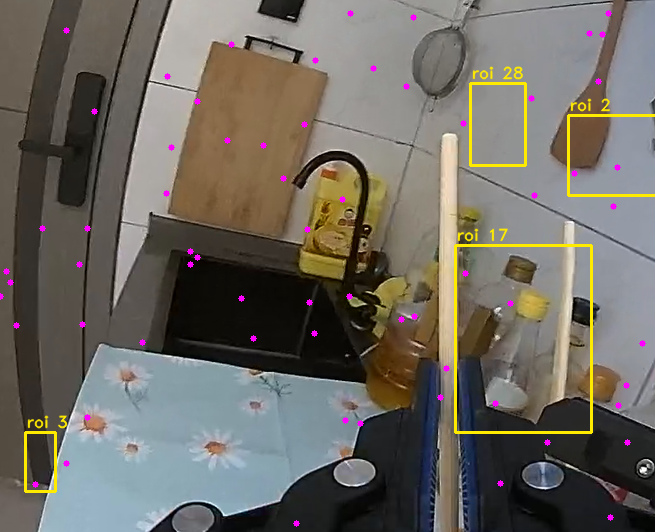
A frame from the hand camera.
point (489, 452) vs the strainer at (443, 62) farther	The strainer at (443, 62).
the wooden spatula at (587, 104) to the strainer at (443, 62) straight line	44.1 centimeters.
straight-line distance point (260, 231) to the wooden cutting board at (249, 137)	20.4 centimeters.
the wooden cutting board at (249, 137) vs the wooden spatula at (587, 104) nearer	The wooden spatula.
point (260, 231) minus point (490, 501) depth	105.6 centimeters.
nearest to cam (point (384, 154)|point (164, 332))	Point (164, 332).
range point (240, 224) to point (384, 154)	35.4 centimeters.
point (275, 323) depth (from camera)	112.8 centimeters.
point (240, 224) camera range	111.4 centimeters.
